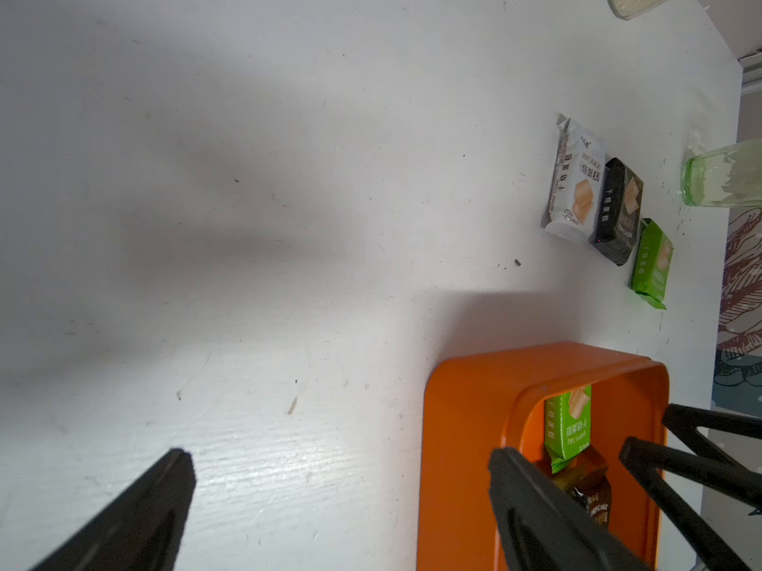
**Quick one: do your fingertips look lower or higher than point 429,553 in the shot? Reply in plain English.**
In the shot, the fingertips appear higher than point 429,553.

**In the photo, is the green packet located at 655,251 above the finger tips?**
Yes.

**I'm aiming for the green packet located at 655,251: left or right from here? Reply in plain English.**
Right, I think.

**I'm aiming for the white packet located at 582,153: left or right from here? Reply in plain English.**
Right, I think.

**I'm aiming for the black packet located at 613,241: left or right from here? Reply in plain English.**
Right, I think.

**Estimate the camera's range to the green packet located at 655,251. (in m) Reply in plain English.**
Approximately 0.323 m.

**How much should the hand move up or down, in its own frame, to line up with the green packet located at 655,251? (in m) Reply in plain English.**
The gripper should go 0.034 m down.

